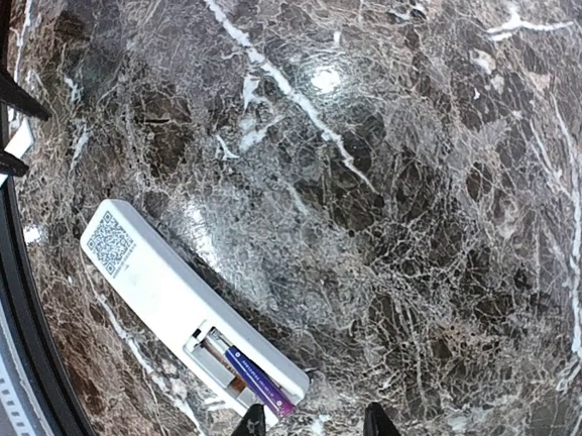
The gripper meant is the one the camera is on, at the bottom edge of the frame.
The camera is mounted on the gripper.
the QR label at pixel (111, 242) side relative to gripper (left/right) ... Left
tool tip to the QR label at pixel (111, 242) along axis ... 0.08 m
